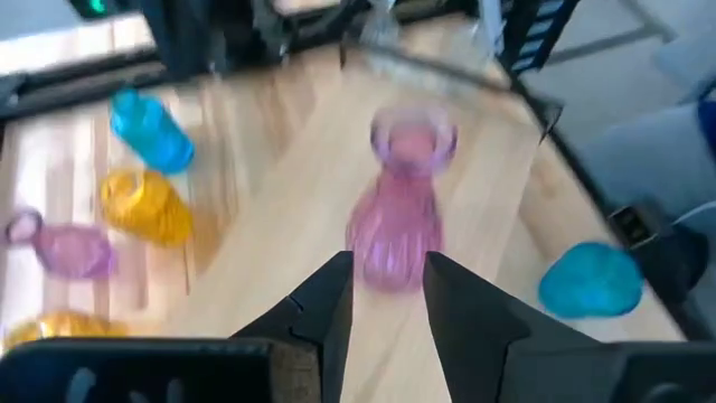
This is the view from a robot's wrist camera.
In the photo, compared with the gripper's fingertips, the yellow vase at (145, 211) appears higher.
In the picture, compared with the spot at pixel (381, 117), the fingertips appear lower.
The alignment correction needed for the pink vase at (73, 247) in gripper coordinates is 30.8 cm left and 11.3 cm down.
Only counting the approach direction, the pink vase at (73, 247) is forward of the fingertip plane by 23.5 cm.
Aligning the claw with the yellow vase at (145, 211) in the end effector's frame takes 23.2 cm left and 7.8 cm down.
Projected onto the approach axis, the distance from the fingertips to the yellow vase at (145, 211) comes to 24.9 cm.
